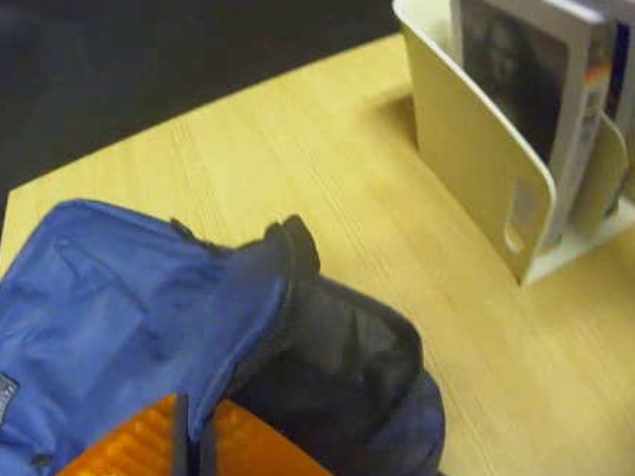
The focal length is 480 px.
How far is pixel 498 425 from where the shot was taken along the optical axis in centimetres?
35.7

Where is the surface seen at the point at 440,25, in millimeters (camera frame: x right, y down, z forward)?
(145, -243, 435)

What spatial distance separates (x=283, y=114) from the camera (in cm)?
62.4

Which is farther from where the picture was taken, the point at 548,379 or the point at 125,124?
the point at 125,124

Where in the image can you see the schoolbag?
[93,331]

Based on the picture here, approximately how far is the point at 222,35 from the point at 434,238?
40.0cm

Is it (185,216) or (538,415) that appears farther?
(185,216)

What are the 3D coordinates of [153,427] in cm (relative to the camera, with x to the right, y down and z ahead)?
(-4.2, 6.1, 11.5)

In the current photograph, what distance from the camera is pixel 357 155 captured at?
56.3 cm

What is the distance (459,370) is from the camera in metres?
0.395

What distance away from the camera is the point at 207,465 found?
0.100m

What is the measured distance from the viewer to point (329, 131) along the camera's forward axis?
0.592 m

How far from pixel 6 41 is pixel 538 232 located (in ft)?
2.048

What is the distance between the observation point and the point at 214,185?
0.567 m

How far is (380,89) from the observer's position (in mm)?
622

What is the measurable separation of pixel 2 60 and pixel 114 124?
0.670 ft

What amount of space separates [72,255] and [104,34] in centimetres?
33.0

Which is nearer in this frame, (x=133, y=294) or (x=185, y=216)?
(x=133, y=294)
